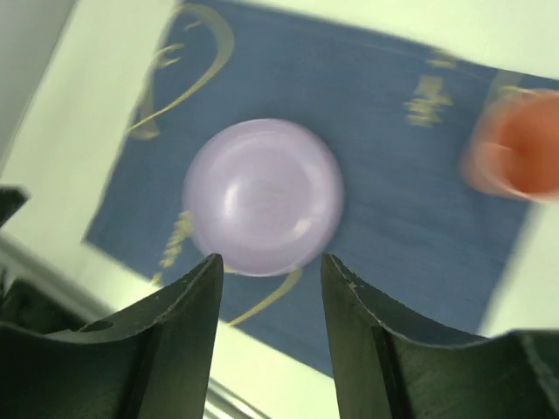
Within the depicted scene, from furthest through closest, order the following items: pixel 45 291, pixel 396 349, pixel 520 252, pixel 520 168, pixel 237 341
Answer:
pixel 45 291 > pixel 237 341 > pixel 520 252 > pixel 520 168 > pixel 396 349

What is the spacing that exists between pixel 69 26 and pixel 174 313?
69.1 cm

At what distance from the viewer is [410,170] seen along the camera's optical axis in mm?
417

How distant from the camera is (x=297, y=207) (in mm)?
444

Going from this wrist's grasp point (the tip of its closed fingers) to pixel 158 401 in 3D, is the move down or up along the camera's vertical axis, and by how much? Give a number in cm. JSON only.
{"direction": "down", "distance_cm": 1.8}

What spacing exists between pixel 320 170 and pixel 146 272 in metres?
0.290

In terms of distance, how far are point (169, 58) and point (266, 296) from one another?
1.260 ft

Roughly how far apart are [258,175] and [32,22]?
1.666 feet

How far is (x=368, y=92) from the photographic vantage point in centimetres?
43.7

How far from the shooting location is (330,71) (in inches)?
17.80

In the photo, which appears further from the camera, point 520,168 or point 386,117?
point 386,117

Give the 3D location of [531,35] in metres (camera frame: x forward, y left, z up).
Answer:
(0.399, -0.297, 0.209)

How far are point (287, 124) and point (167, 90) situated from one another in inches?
7.95

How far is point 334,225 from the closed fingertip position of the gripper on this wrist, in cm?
29.4

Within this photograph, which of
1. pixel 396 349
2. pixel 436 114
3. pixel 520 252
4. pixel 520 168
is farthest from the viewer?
pixel 436 114

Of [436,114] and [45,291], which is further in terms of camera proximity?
[45,291]

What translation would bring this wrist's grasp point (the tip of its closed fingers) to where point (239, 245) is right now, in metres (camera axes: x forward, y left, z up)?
(0.313, 0.050, -0.025)

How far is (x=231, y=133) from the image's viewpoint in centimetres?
46.0

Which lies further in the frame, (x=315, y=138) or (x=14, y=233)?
(x=14, y=233)

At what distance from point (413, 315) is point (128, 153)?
1.723ft

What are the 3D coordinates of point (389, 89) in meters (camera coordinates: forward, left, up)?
(0.430, -0.140, 0.155)

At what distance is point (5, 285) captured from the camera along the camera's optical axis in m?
0.564

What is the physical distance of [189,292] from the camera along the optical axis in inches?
3.84

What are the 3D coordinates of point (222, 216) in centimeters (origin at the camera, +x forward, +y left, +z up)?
(47.2, 7.9, -0.5)

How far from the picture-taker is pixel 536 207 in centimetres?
38.1

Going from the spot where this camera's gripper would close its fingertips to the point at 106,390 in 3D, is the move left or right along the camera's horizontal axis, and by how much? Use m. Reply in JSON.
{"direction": "left", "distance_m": 0.024}

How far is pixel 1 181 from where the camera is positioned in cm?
58.7
